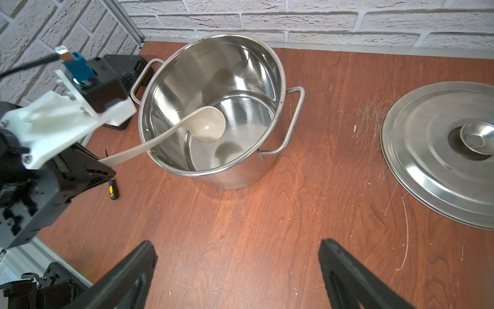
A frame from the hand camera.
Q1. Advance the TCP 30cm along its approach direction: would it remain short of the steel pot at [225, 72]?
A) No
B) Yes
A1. B

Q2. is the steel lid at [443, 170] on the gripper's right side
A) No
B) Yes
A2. B

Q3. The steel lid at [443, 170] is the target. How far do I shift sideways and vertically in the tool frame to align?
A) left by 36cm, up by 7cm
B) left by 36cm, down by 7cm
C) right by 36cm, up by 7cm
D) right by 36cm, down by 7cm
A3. D

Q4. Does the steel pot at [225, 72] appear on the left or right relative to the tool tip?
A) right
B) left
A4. B

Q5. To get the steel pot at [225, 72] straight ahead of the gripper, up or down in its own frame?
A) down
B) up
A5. B

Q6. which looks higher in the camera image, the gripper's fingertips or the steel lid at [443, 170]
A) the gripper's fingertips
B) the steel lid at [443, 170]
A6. B

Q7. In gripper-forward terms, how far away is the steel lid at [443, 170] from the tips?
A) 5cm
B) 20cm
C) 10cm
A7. B

